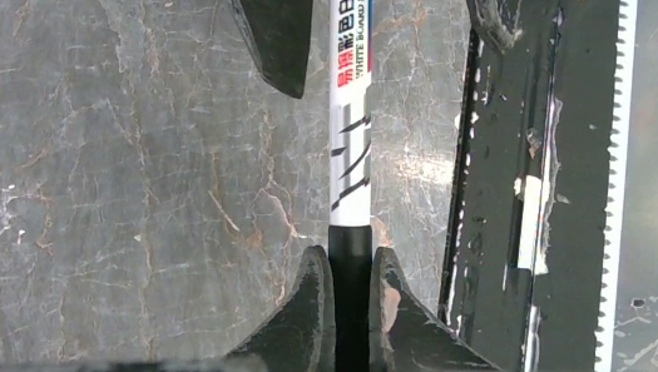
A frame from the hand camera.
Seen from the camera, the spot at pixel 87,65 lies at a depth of 38.9 centimeters.
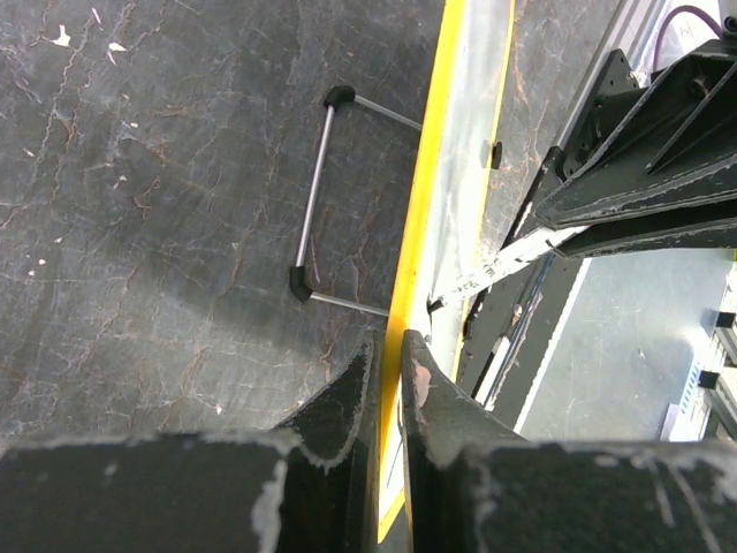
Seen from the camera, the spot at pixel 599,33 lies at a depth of 56.4 centimeters.
